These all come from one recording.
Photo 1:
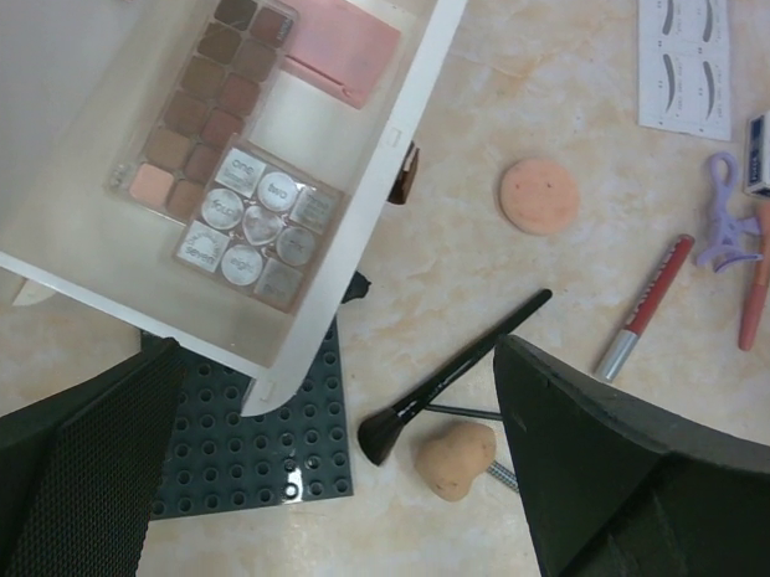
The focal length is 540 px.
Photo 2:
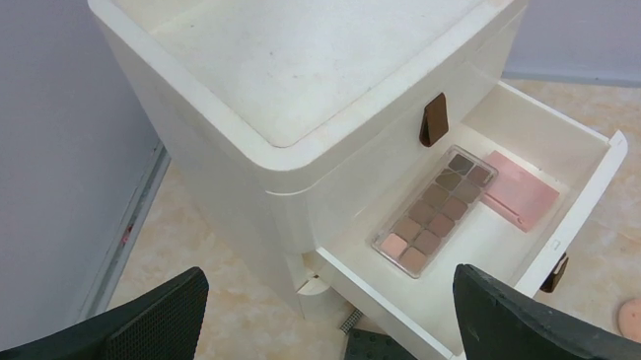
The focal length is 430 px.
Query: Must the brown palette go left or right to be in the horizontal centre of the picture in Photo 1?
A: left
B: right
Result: B: right
